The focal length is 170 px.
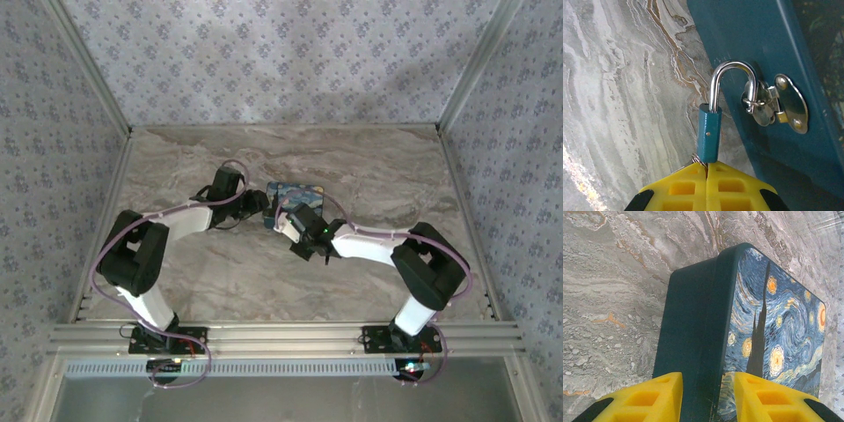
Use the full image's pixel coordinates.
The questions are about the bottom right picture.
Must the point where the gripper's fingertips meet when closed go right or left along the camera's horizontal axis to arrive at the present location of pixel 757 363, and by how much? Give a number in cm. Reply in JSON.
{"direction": "right", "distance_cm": 3.3}

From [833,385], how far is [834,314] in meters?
0.224

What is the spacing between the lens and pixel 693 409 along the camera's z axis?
0.095 metres

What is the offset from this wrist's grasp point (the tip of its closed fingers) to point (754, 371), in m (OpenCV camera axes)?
(0.030, -0.001, 0.013)

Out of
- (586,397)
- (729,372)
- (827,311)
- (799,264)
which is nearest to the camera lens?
(729,372)

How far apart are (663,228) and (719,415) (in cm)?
14.4

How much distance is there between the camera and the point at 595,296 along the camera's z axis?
0.373 feet

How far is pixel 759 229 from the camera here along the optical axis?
241 mm

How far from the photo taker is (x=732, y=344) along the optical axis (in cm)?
9.2

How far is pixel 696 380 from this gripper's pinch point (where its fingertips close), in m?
0.006

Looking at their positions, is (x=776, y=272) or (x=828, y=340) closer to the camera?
(x=776, y=272)

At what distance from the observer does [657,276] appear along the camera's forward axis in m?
0.143

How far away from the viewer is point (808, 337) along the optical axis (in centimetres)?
16.3

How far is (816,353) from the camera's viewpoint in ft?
0.583

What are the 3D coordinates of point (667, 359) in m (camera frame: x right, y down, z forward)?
(-0.025, 0.031, 0.124)

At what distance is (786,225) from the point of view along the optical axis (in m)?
0.296

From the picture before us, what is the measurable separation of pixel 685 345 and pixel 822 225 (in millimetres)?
499

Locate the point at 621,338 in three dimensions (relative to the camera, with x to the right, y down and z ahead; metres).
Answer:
(-0.059, 0.016, 0.125)

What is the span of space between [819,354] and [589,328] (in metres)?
0.215

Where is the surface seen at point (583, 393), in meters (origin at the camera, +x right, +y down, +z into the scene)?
(-0.077, 0.050, 0.111)

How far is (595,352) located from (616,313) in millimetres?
29

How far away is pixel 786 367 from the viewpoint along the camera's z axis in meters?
0.135

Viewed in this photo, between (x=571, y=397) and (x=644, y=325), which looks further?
(x=644, y=325)

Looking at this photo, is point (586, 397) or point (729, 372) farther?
point (586, 397)

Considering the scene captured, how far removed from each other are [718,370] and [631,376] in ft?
0.257

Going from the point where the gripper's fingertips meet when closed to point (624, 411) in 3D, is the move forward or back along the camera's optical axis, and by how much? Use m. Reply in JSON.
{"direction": "back", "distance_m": 0.035}

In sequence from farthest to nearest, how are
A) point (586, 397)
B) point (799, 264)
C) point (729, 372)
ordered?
point (799, 264)
point (586, 397)
point (729, 372)
